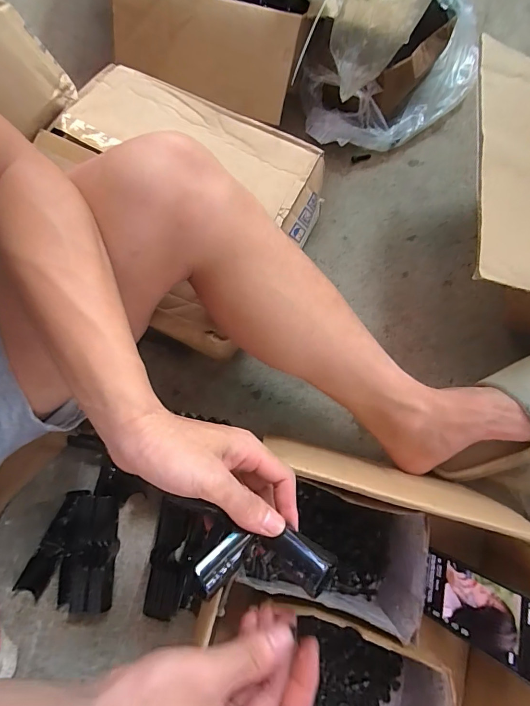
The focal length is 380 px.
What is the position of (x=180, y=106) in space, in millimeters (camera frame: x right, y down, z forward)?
(-109, -324, 477)

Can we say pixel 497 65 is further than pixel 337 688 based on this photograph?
No

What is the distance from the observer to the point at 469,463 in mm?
466

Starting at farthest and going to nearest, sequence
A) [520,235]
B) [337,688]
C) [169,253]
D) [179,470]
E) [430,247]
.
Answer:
[430,247] > [337,688] > [520,235] > [169,253] > [179,470]

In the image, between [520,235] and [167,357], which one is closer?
[520,235]

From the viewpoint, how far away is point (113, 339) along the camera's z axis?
0.281 meters

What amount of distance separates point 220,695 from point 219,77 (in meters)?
0.660

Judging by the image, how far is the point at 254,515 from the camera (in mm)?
275

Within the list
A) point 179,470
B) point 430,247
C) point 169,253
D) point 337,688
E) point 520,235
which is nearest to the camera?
point 179,470

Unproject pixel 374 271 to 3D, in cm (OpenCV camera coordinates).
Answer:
(16.4, -12.6, 56.2)

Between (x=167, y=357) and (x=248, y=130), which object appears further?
(x=167, y=357)

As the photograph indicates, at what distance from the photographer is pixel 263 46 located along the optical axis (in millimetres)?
484

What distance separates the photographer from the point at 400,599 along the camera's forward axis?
0.448 metres

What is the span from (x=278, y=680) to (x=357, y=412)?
0.251m

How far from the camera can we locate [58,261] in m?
0.277

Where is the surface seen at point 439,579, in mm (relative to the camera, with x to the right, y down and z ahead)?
(207, 264, 471)

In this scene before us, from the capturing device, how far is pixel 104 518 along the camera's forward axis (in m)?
0.503

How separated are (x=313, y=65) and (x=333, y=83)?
0.144ft

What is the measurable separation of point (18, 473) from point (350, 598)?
0.457m

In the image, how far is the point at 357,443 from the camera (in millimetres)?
526

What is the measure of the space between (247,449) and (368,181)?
1.578ft

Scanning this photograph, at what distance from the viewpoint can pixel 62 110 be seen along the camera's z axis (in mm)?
461

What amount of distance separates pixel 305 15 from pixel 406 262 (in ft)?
1.171
